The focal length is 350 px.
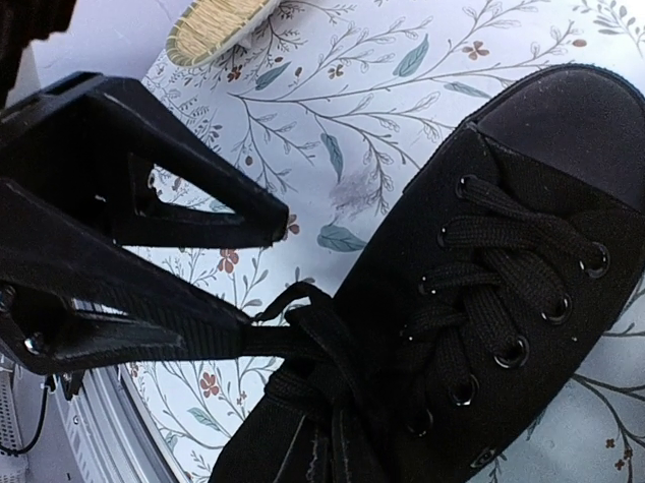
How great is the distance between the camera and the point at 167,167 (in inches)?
4.04

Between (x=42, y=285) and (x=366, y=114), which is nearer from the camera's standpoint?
(x=42, y=285)

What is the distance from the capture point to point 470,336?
0.083 metres

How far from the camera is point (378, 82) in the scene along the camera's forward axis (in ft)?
0.591

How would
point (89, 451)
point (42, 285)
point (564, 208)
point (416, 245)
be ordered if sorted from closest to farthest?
point (42, 285) < point (564, 208) < point (416, 245) < point (89, 451)

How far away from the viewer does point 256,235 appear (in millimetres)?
116

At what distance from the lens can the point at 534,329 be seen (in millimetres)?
72

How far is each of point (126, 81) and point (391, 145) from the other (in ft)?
0.401

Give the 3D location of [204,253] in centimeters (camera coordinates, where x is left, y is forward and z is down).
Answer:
(7.6, 21.6, 0.8)

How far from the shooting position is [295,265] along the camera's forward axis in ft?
0.575

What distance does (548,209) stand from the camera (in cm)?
8.0

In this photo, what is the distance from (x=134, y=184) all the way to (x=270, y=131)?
11.8 cm

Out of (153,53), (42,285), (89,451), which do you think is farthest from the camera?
(153,53)

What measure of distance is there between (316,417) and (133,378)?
21.3 cm

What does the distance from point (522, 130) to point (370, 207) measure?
83 mm

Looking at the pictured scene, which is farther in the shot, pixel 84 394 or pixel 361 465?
pixel 84 394

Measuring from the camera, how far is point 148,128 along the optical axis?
0.095m

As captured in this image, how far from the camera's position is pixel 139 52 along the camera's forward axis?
0.431 meters

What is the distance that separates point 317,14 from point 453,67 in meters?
0.133

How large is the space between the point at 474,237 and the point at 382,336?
0.040 meters

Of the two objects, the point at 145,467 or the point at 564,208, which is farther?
the point at 145,467

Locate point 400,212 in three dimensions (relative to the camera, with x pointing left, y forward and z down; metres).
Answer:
(-0.027, 0.118, -0.010)

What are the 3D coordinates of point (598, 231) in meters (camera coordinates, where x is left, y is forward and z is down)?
(-0.071, 0.069, -0.003)
